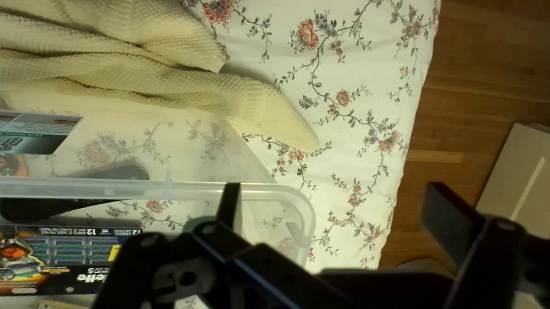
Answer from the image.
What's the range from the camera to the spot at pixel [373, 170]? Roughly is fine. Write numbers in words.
sixty-two centimetres
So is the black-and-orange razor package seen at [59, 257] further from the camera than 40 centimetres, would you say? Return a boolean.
true
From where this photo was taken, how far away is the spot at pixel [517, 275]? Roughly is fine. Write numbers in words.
nine centimetres
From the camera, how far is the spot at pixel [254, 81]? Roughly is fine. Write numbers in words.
forty-three centimetres
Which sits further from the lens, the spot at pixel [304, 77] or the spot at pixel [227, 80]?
the spot at pixel [304, 77]
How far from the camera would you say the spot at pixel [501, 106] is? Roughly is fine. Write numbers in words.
one hundred ninety centimetres
